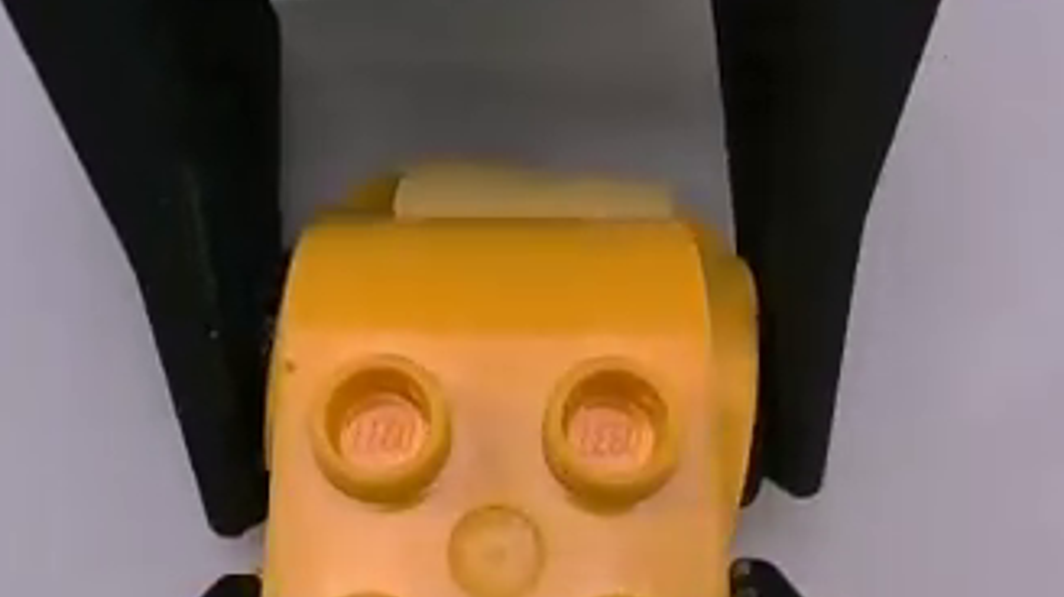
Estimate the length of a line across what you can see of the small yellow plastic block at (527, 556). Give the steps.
Real span ~ 3.1 cm
Opposite edges: (266, 551), (726, 560)
Apparent span = sqrt((726 - 266)**2 + (560 - 551)**2) = 460 px
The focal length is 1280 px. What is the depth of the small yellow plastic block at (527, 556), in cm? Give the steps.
Depth = focal length * real span / apparent span = 1280 * 3.1 / 460 = 8.6 cm
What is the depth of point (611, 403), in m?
0.091
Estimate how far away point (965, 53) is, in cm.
20.8
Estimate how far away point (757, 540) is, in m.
0.166
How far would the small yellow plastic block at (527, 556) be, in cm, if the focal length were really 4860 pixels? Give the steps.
Depth = focal length * real span / apparent span = 4860 * 3.1 / 460 = 32.8 cm
